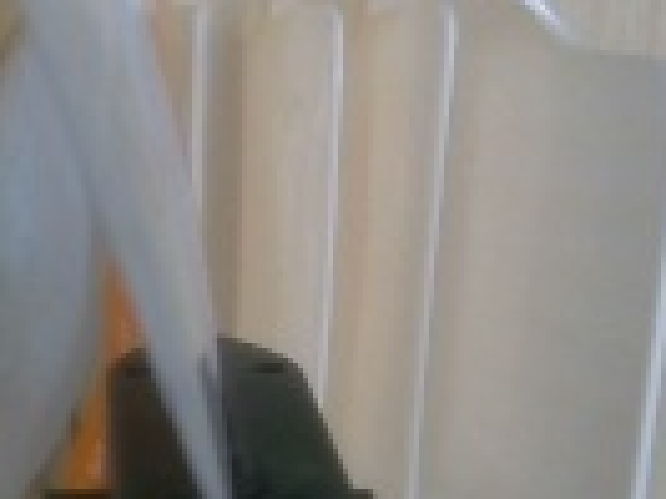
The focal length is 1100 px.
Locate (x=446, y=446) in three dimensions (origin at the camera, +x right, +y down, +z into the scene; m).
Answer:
(0.032, 0.059, 0.335)

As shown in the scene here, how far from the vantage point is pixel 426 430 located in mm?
333

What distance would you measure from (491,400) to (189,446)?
24.5 cm

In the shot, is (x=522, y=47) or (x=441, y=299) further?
(x=441, y=299)

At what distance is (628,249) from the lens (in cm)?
26.0

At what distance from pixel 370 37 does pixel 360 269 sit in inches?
2.48

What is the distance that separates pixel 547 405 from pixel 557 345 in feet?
0.054

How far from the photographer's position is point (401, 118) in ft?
1.028

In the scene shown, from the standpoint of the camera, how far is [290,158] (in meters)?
0.307

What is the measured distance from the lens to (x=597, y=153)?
27.2 centimetres

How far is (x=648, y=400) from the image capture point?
25.2cm

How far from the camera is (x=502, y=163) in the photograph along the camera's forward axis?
313 mm

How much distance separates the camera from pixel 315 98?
30.5 cm

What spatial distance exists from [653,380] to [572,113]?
6.7cm

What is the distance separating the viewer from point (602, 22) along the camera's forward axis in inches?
13.26

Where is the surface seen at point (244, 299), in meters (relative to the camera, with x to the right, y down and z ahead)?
(-0.025, 0.014, 0.310)

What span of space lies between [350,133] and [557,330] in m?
0.075

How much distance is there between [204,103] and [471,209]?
3.28 inches

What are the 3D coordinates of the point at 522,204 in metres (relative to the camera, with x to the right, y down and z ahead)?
(0.048, -0.011, 0.308)
